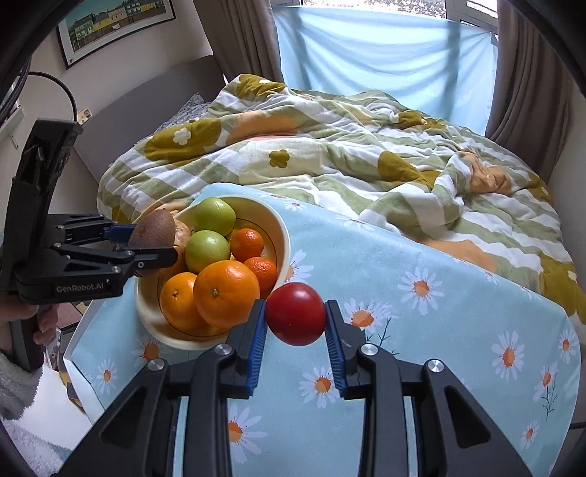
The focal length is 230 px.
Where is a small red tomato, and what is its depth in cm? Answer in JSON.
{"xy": [296, 310], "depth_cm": 10.2}
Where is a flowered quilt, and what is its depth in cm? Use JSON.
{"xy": [371, 159], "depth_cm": 57.7}
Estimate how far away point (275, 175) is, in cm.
65.8
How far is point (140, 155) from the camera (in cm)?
70.4
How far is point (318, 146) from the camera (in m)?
0.63
